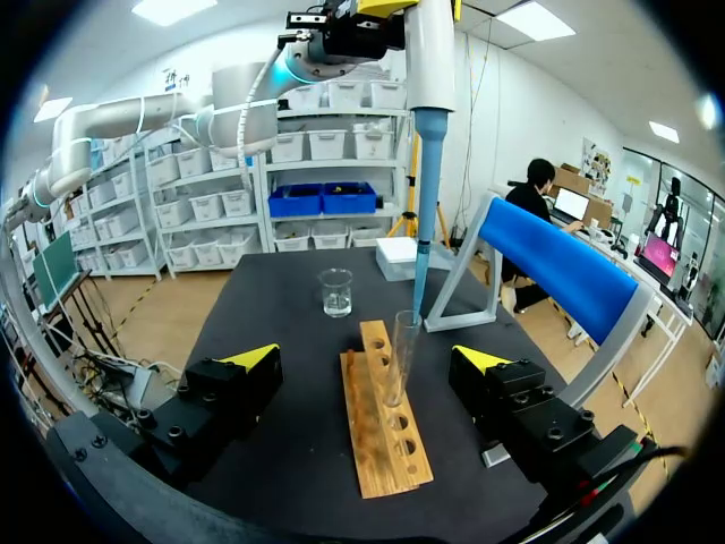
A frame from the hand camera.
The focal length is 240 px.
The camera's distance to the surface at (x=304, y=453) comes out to 0.23 m.
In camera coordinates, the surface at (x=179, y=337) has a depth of 1.27 m.
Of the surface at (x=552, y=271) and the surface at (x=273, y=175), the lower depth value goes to the surface at (x=552, y=271).
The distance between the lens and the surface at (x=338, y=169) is 2.21 m.
